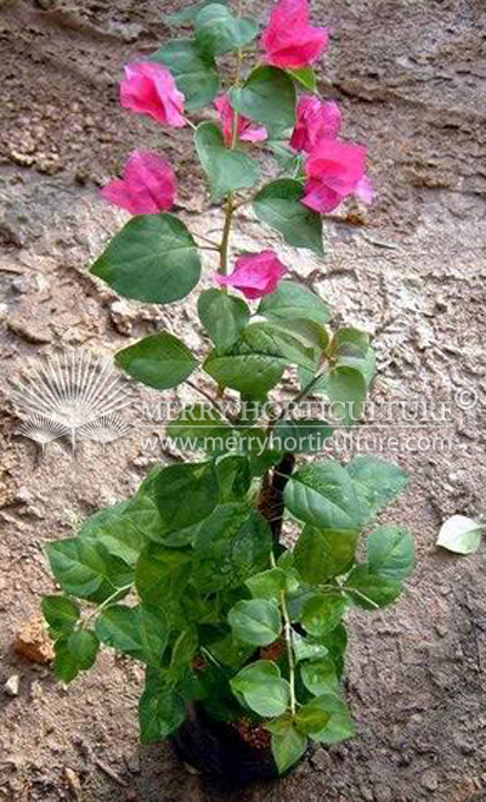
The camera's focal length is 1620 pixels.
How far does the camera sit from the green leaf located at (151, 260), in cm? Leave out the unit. 116.2
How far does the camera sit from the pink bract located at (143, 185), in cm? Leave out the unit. 119.3
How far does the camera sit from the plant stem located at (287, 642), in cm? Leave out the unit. 130.8
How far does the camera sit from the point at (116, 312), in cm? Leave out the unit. 195.0
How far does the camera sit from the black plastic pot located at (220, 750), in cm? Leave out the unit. 152.5
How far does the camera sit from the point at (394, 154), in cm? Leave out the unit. 225.8
